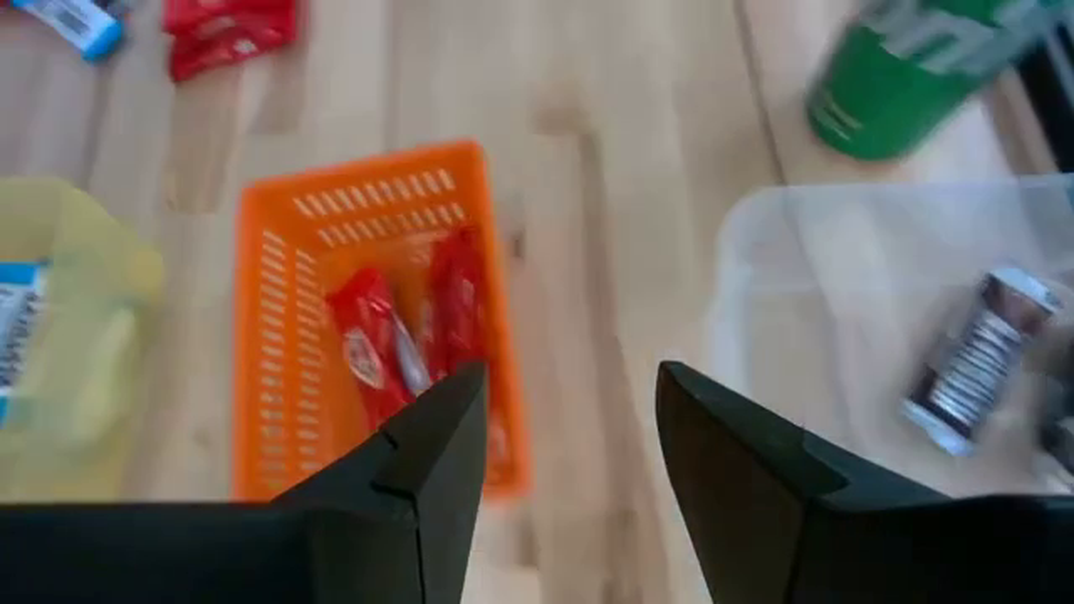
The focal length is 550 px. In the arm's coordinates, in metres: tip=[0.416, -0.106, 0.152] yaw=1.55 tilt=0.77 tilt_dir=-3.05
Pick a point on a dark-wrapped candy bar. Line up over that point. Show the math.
Dark-wrapped candy bar: at (977, 354)
Spot straight below the gripper: (593, 472)
Gap right in the picture ~ 0.167 m
Gap up in the picture ~ 0.045 m
Picture right, in the arm's axes = (cos(yaw), sin(yaw)) = (cos(1.55), sin(1.55)) = (0.021, 1.000)
Picture up, in the arm's axes = (-sin(yaw), cos(yaw)) = (-1.000, 0.021)
Move = gap right * picture right + gap up * picture up = 0.167 * (0.021, 1.000) + 0.045 * (-1.000, 0.021) = (-0.041, 0.168) m
New position = tip + move = (0.416, -0.106) + (-0.041, 0.168) = (0.375, 0.062) m
Length of the move = sqrt((-0.041)**2 + 0.168**2) = 0.173 m
Lined up to begin with (within 0.02 m)? 0.173 >= 0.02, so no
